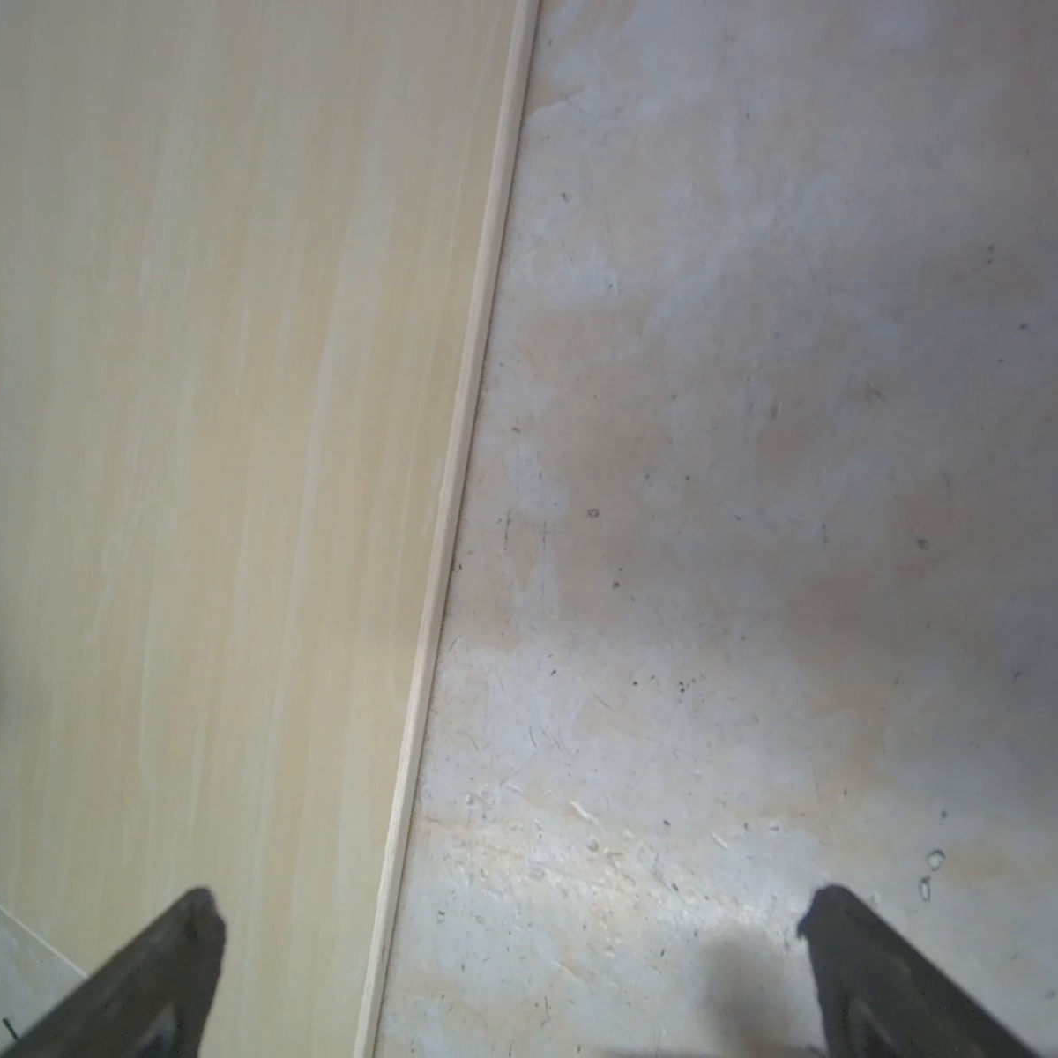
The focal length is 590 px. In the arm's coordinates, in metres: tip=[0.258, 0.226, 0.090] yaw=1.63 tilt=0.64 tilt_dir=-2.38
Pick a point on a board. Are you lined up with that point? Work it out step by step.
Board: pixel (250, 167)
Spot straight below the gripper: (639, 764)
Offset right in the picture ≈ -0.142 m
Offset up in the picture ≈ 0.187 m
Picture right, in the arm's axes = (cos(yaw), sin(yaw)) = (cos(1.63), sin(1.63)) = (-0.059, 0.998)
Picture up, in the arm's axes = (-sin(yaw), cos(yaw)) = (-0.998, -0.059)
Move = offset right × picture right + offset up × picture up = -0.142 × (-0.059, 0.998) + 0.187 × (-0.998, -0.059) = (-0.178, -0.153) m
New position = tip + move = (0.258, 0.226) + (-0.178, -0.153) = (0.080, 0.073) m
Distance to move = √((-0.178)² + (-0.153)²) = 0.235 m
Lined up (within 0.02 m)? 0.235 ≥ 0.02, so no
